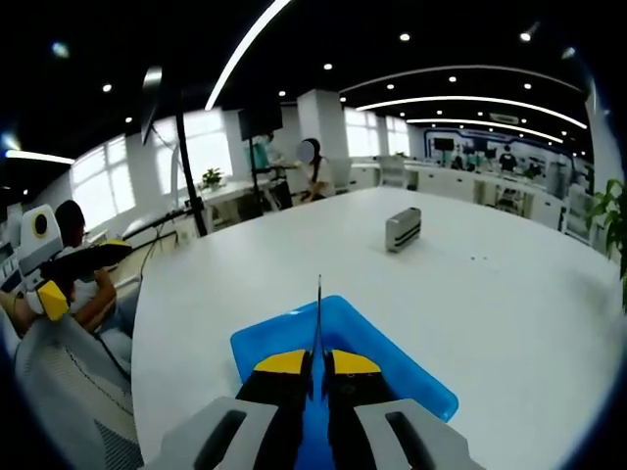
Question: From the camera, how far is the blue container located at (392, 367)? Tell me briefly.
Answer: Close to 0.14 metres.

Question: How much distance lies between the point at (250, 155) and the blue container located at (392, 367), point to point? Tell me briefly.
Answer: Straight line: 1.89 metres.

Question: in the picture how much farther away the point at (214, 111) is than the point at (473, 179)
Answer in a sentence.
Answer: I'd say 1.49 metres.

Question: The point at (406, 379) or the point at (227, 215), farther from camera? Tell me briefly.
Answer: the point at (227, 215)

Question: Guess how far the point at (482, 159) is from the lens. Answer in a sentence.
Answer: That's 3.38 metres.

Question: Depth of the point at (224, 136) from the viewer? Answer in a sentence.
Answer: I'd say 3.59 metres.

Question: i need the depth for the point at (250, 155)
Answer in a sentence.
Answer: The depth is 1.64 metres.

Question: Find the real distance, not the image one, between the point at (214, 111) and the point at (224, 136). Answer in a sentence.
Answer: They're about 0.67 metres apart.

